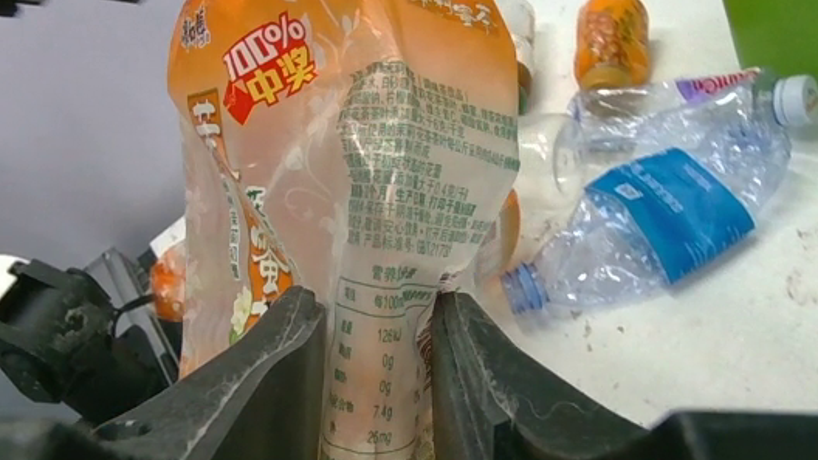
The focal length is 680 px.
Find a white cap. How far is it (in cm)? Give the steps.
Position in the image: (795, 98)
Opposite edges: (797, 75), (797, 126)
Apparent size = 126 - 75 = 51 px
Physical size ≈ 3.3 cm
Distance = focal length × physical size / apparent size = 680 × 3.3 / 51 = 44.0 cm
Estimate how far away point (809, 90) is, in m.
0.435
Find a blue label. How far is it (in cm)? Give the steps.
Position in the image: (690, 216)
Opposite edges: (631, 162), (717, 254)
Apparent size = √((717 - 631)² + (254 - 162)²) = 126 px
Physical size ≈ 8.2 cm
Distance = focal length × physical size / apparent size = 680 × 8.2 / 126 = 44.3 cm
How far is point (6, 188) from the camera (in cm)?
73.2
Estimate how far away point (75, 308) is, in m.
0.499
